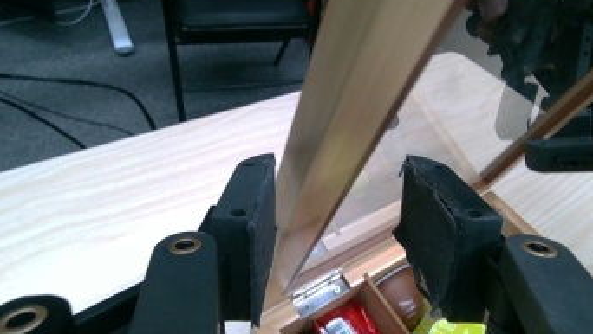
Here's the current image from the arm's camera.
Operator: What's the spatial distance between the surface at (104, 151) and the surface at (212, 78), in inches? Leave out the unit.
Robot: 47.3
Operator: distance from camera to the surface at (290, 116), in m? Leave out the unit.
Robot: 0.462
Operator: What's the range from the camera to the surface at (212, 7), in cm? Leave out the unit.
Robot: 105.2
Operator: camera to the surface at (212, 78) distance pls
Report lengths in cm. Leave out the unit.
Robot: 153.1
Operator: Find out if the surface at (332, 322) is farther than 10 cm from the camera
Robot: yes
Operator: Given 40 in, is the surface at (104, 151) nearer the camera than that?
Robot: yes
